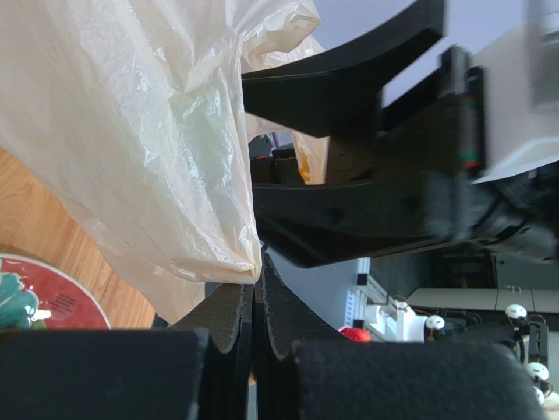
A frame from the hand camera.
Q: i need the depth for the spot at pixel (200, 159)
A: Estimated at 11.5 cm.
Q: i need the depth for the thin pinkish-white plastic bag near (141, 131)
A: Estimated at 10.5 cm.
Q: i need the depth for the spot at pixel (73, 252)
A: Estimated at 33.0 cm.
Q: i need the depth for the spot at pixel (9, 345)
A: Estimated at 3.2 cm.
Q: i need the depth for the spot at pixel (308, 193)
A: Estimated at 15.8 cm.
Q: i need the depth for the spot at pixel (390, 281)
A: Estimated at 381.7 cm.
